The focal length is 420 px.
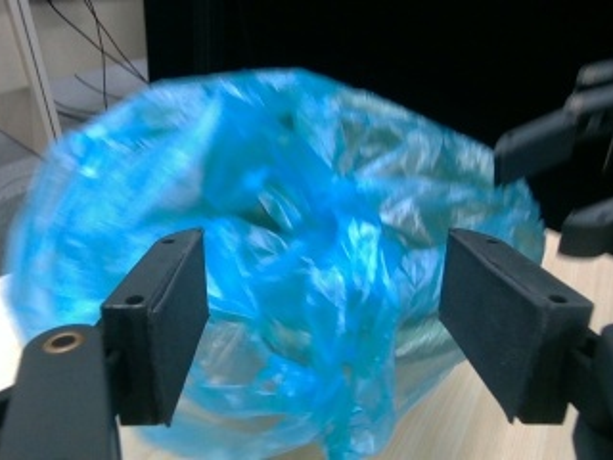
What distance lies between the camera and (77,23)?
139.6cm

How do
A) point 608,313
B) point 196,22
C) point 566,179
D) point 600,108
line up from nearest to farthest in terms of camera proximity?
point 600,108, point 608,313, point 566,179, point 196,22

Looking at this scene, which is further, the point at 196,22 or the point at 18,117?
the point at 18,117

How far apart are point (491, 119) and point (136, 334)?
119.3 cm

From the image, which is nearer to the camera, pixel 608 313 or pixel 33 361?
pixel 33 361

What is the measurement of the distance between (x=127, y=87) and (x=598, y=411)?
2299mm

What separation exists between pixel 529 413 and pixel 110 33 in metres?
1.76

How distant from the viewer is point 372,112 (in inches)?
10.36

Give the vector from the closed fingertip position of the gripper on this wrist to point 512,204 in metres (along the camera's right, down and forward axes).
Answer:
(0.100, -0.021, 0.102)

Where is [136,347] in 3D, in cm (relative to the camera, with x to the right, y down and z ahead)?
(-2.8, 2.0, 6.8)

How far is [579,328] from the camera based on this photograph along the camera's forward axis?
0.229ft

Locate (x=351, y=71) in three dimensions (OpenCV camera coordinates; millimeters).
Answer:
(137, -484, 1277)

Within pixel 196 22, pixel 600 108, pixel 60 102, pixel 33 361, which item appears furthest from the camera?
pixel 60 102

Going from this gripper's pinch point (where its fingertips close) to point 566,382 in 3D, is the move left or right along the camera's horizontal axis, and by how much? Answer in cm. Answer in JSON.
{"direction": "right", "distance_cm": 3.8}

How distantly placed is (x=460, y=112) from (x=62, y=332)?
1.22 meters

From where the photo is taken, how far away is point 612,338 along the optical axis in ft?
0.21

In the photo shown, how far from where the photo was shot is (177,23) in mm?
1392

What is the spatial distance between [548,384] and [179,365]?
0.07 m

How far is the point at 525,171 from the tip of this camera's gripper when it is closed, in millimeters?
138

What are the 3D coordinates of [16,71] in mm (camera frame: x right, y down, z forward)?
(-964, -525, 1338)

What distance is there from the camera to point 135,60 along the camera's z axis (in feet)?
5.28

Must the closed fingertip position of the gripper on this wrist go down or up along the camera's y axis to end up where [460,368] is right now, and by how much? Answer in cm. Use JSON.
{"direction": "down", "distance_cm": 11.6}

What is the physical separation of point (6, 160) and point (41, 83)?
0.38 metres

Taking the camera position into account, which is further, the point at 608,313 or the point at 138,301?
the point at 608,313

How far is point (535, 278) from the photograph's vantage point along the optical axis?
7.8cm

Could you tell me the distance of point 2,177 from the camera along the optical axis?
1.49 m

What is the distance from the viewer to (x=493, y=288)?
0.274ft
